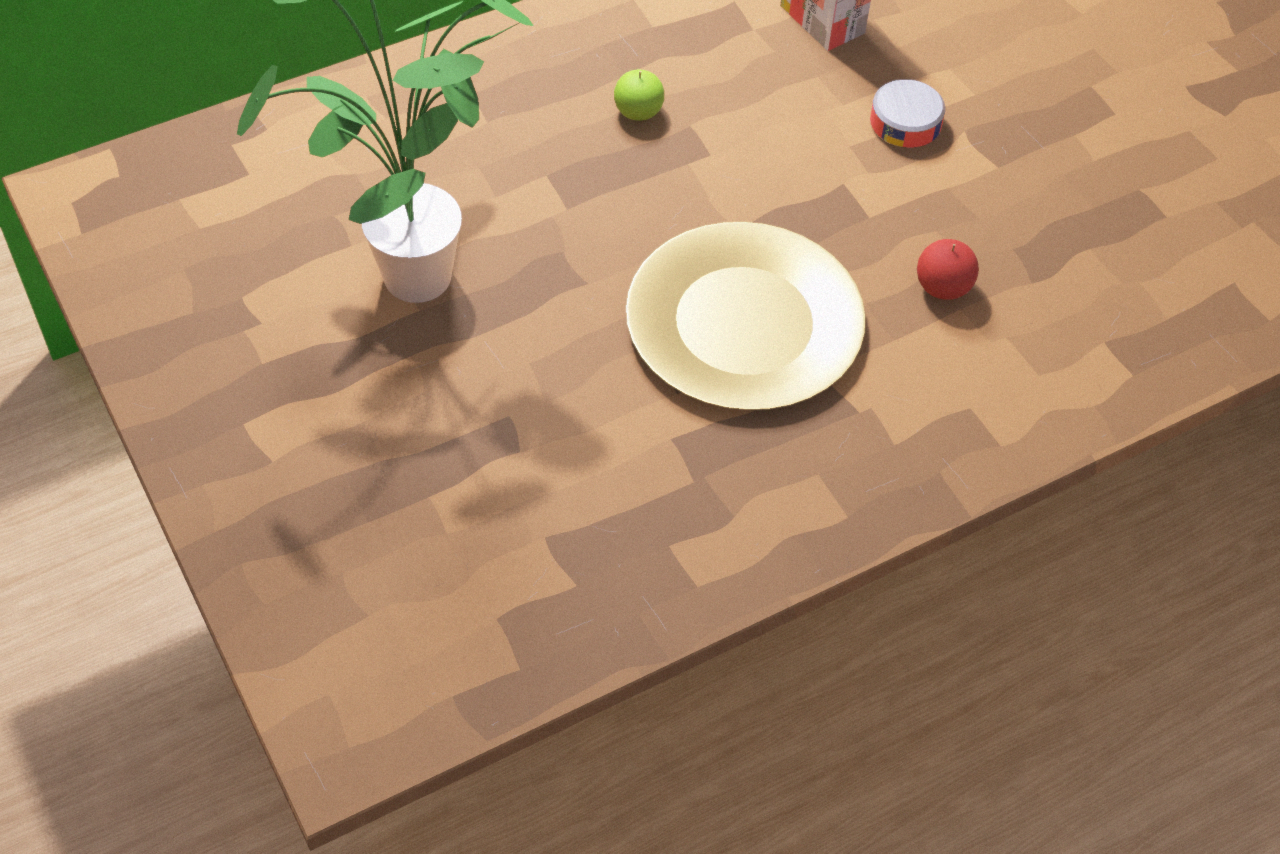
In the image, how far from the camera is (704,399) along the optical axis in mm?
1866

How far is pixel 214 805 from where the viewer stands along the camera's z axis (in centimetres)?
231.5

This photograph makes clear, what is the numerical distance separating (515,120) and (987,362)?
624mm

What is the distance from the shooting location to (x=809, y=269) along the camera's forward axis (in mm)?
1980

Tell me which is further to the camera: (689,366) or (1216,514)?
(1216,514)

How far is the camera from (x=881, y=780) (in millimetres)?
2365

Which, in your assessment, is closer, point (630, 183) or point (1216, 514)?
point (630, 183)

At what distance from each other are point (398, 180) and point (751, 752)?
0.994 m

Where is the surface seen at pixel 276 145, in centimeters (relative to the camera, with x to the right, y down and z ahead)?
(-42.1, -32.6, 207.7)

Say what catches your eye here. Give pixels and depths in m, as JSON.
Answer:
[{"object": "can", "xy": [907, 113], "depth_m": 2.090}]

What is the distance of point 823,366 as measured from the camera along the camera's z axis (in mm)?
1901

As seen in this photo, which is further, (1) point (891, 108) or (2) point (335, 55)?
(2) point (335, 55)

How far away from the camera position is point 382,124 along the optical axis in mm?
2101

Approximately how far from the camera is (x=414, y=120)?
1778 mm

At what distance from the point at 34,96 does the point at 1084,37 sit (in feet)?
4.406

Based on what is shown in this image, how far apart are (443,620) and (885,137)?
2.634ft

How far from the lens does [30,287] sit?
257.8 centimetres

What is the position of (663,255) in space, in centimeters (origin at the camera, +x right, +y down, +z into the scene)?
(2.6, -18.9, 197.9)
